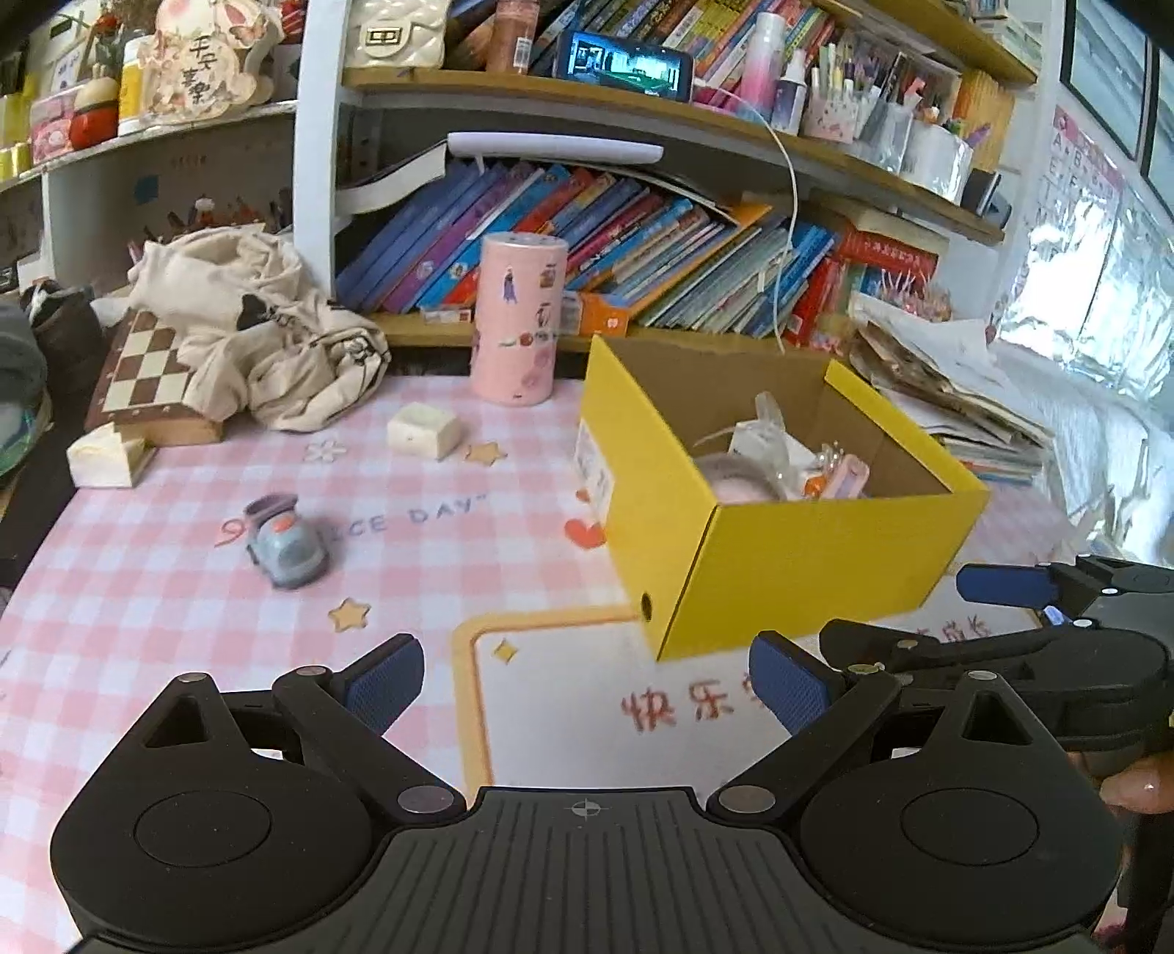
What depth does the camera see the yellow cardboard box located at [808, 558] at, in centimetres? 28.5
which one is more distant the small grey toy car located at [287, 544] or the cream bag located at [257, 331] cream bag
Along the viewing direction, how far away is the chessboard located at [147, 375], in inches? 14.7
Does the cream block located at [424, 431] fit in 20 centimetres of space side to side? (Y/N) Y
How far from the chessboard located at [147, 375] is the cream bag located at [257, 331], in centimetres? 12.3
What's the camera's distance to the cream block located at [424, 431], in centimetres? 42.6
